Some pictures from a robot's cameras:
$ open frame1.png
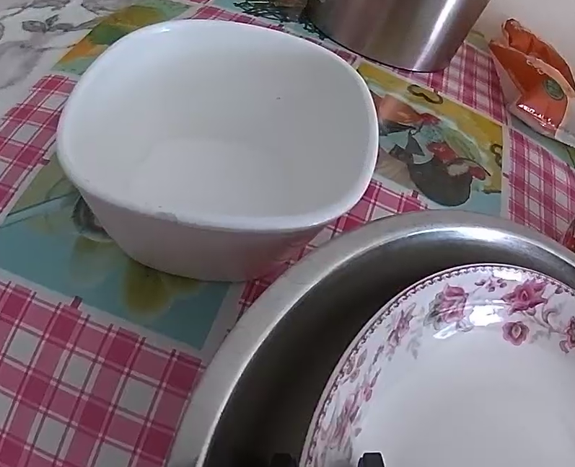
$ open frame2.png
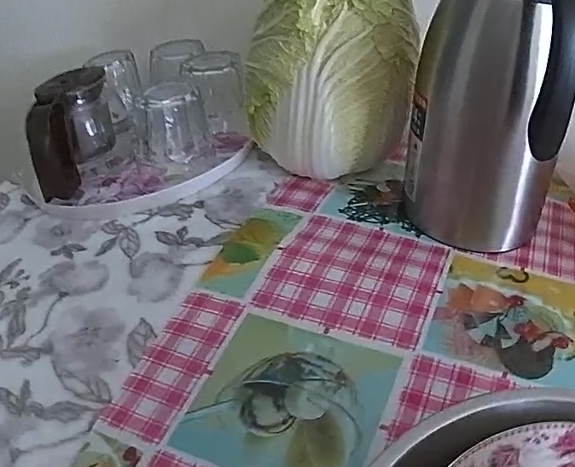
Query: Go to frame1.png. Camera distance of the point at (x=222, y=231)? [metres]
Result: Around 0.125 m.
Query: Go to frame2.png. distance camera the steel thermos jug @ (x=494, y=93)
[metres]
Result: Around 0.346 m.
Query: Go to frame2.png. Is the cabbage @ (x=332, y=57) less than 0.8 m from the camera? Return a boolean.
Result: True
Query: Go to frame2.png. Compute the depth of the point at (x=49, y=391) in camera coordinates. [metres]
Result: Around 0.322 m.
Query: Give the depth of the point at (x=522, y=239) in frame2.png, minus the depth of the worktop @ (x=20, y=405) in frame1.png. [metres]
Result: 0.282 m.
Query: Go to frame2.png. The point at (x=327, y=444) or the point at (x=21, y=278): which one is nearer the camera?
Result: The point at (x=327, y=444).
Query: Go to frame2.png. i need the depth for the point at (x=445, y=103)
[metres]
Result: Around 0.371 m.
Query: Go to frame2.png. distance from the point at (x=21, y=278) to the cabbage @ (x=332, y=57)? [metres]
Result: Around 0.316 m.
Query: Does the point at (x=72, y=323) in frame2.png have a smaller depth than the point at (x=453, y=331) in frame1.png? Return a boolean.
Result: False
